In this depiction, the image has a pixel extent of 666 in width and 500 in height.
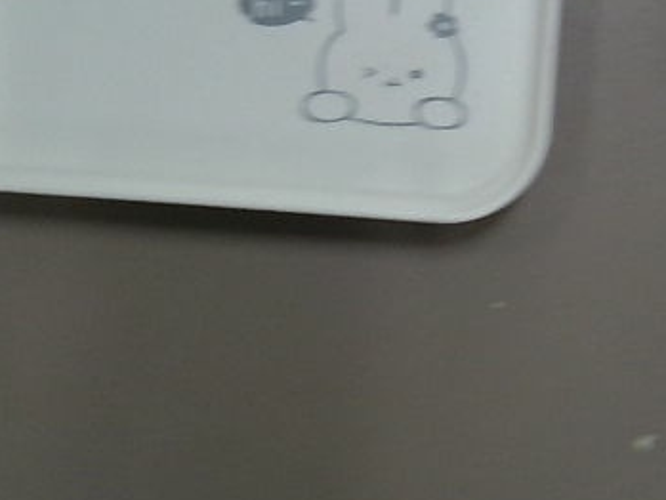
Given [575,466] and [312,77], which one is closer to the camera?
[575,466]

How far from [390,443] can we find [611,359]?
0.08 meters

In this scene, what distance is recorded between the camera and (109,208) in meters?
0.33

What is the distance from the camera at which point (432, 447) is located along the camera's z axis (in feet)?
1.02

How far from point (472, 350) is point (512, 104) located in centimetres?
9.1

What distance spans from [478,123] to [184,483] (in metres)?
0.17

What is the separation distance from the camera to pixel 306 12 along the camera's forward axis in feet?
1.09

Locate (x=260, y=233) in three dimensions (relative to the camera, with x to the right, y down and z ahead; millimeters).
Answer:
(-26, -6, 326)

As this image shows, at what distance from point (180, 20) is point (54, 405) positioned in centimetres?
15.0

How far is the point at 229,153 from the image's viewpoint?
1.077ft

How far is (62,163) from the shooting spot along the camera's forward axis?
335 millimetres

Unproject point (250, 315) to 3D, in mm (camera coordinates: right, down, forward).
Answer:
(-30, 24, 323)

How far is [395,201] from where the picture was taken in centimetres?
31.6

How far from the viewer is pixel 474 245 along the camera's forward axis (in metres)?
0.32

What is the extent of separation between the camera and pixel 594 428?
11.97 inches

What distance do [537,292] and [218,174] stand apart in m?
0.12

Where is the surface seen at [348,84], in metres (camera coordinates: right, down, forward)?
(0.006, -0.061, 0.326)

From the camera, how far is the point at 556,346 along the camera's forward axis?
0.31 metres

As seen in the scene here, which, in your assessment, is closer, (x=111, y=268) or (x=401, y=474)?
(x=401, y=474)
